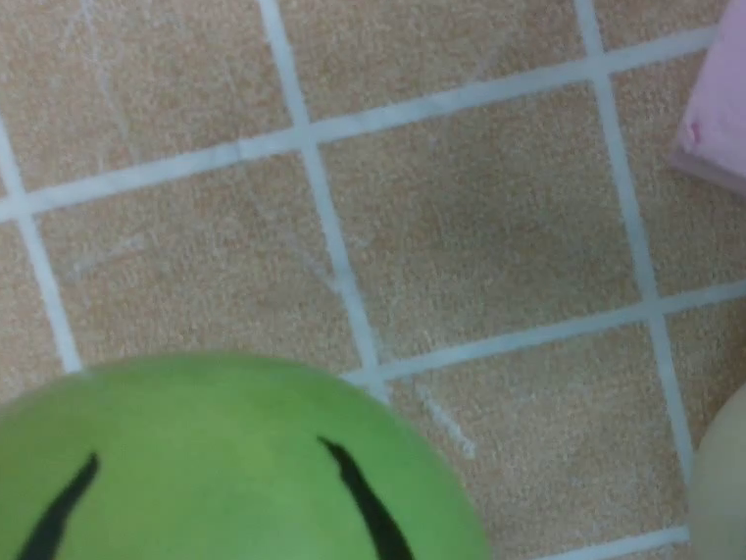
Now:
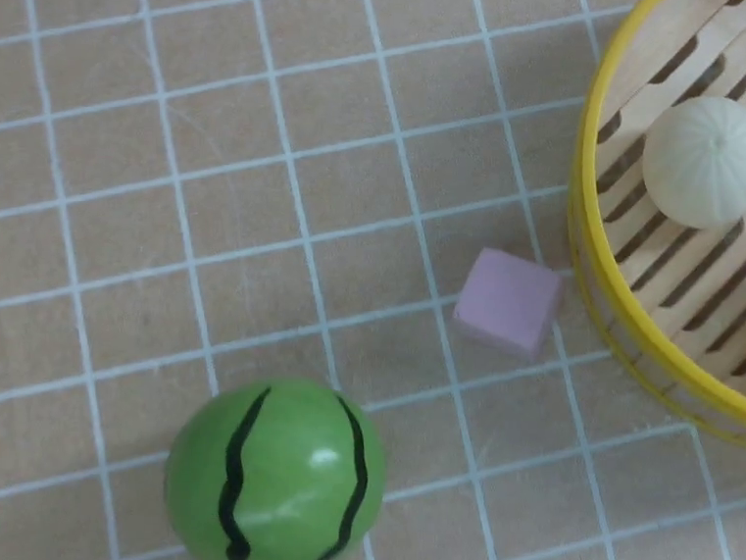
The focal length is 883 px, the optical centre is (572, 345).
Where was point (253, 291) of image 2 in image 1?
[108, 34]
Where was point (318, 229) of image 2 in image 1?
out of view
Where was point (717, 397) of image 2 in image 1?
out of view
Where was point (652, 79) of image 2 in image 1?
out of view
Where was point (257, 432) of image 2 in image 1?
out of view
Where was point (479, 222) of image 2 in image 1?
out of view
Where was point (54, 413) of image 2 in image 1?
out of view
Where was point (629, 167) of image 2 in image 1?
out of view
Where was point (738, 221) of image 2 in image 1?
out of view
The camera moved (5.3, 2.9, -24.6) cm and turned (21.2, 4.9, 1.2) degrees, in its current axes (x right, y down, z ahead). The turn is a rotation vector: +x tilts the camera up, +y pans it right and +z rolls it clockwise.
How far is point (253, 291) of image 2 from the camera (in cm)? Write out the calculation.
Match in image 1: (108, 34)
Lens distortion: small
Corrected for the turn = (108, 34) rotated by (-21.2, -4.9, -1.2) degrees = (33, 377)
Disparity in x = 33 - 253 = -220 px
Pixels from centre = 33 - 572 = -539 px
Depth = (focal length * move right - pixels from centre * move ahead) / disparity = (883 * 5.3 - (-539) * (-24.6)) / (-220) = (4679.9 - 13259.4) / (-220) = -8579.5 / (-220) = 39.0 cm
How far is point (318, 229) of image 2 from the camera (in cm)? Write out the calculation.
Match in image 1: out of view, so can't triangulate
Depth by eye: about 39.8 cm
